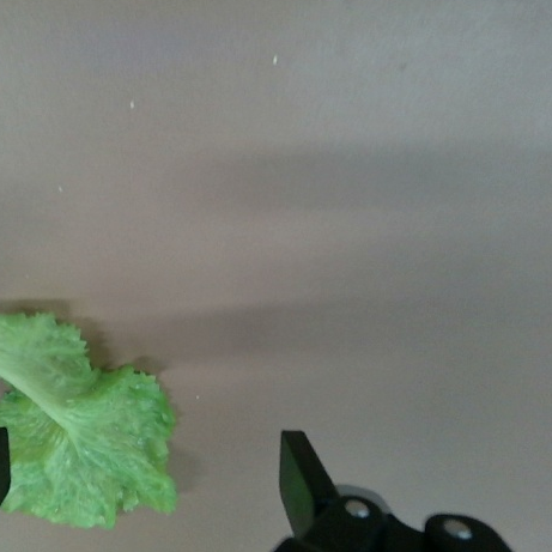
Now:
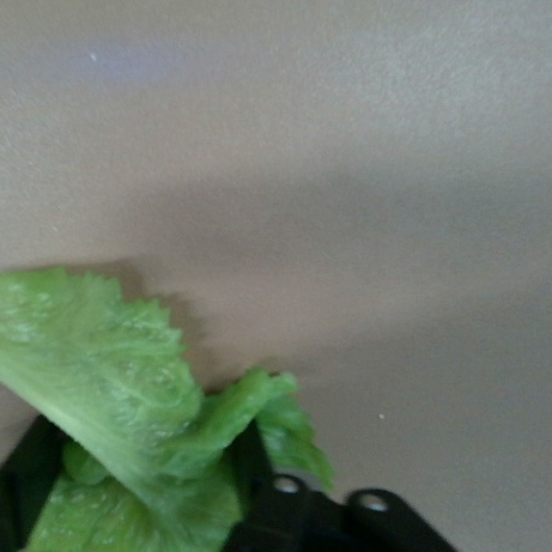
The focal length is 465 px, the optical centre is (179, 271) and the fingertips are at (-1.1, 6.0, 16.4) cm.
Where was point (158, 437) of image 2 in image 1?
[70, 393]
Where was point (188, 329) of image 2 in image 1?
[93, 338]
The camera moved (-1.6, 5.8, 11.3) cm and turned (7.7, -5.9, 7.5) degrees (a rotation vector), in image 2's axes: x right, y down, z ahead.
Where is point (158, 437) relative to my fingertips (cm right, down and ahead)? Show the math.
Match in image 1: (70, 393)
Lens distortion: small
With the camera's turn undone = (70, 393) rotated by (-7.7, 5.9, -7.5) degrees = (137, 470)
Disparity in y = 470 - 437 = 33 px
Pixels from centre = 470 - 271 = 199 px
Depth = (focal length · move down - pixels from centre · move ahead) / disparity = (465 · 5.8 - 199 · 11.3) / 33 = (2697 - 2248.7) / 33 = 448.3 / 33 = 13.6 cm
Right of the camera = (x - centre x) · depth / focal length = (158 - 179) · 13.6 / 465 = -0.6 cm
Down from the camera = (y - centre y) · depth / focal length = (437 - 271) · 13.6 / 465 = 4.9 cm
Offset = (right, down, depth) - fingertips = (-0.6, 4.9, 13.6) - (-1.1, 6.0, 16.4) = (0.5, -1.1, -2.8) cm
Would closing now pinch that exact spot? maybe
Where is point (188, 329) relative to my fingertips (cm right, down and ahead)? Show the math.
Match in image 1: (93, 338)
Lens distortion: small
With the camera's turn undone = (93, 338) rotated by (-7.7, 5.9, -7.5) degrees = (154, 410)
Disparity in y = 410 - 329 = 81 px
Pixels from centre = 410 - 271 = 139 px
Depth = (focal length · move down - pixels from centre · move ahead) / disparity = (465 · 5.8 - 139 · 11.3) / 81 = (2697 - 1570.7) / 81 = 1126.3 / 81 = 13.9 cm
Right of the camera = (x - centre x) · depth / focal length = (188 - 179) · 13.9 / 465 = 0.3 cm
Down from the camera = (y - centre y) · depth / focal length = (329 - 271) · 13.9 / 465 = 1.7 cm
Offset = (right, down, depth) - fingertips = (0.3, 1.7, 13.9) - (-1.1, 6.0, 16.4) = (1.4, -4.3, -2.5) cm
Would closing now pinch that exact spot? no
